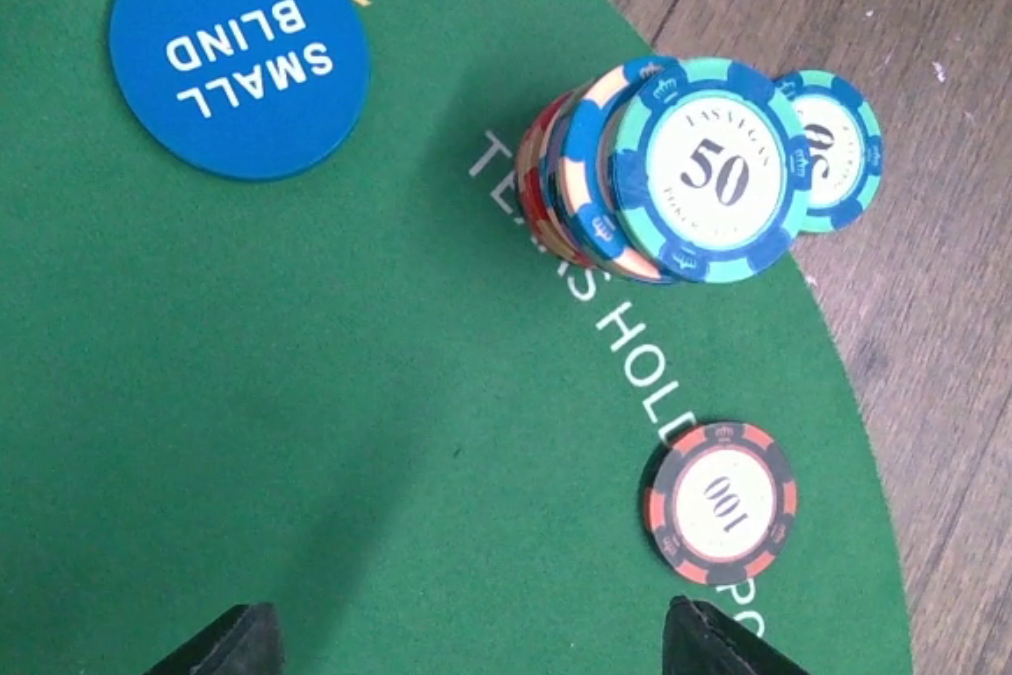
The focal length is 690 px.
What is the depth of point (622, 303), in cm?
16.0
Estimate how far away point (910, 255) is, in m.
0.181
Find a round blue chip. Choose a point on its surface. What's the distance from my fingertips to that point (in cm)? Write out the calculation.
Where the fingertips would meet: at (473, 643), depth ~ 9.5 cm
Round blue chip: at (238, 60), depth ~ 13.5 cm
Ahead = object depth - fingertip depth = 13.5 - 9.5 = 4.0 cm
Right of the fingertips ~ -4.6 cm
Down from the fingertips ~ -10.0 cm
Total distance = sqrt(ahead**2 + right**2 + down**2) = sqrt(4.0**2 + (-4.6)**2 + (-10.0)**2) = 11.7 cm
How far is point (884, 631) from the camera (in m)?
0.181
